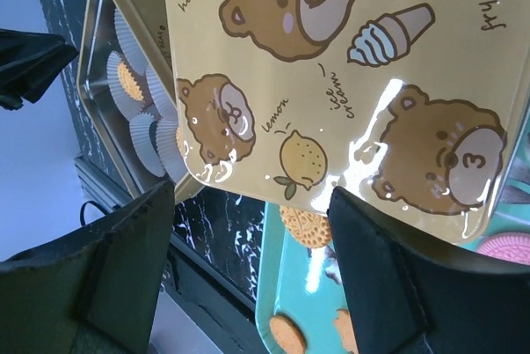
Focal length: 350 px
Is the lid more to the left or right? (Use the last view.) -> right
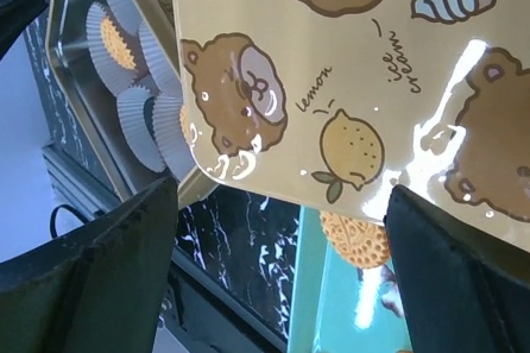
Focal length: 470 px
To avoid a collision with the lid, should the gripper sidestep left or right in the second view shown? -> left
